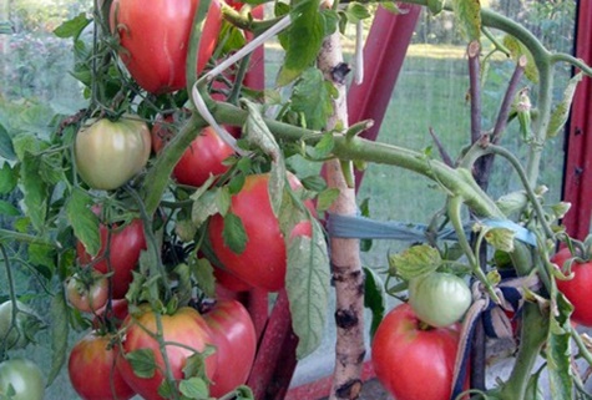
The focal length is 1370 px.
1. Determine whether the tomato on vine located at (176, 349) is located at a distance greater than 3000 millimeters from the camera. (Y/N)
N
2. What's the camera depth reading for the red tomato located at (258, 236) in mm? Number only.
1095
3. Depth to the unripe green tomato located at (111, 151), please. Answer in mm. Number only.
1072
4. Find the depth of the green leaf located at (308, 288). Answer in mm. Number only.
1014
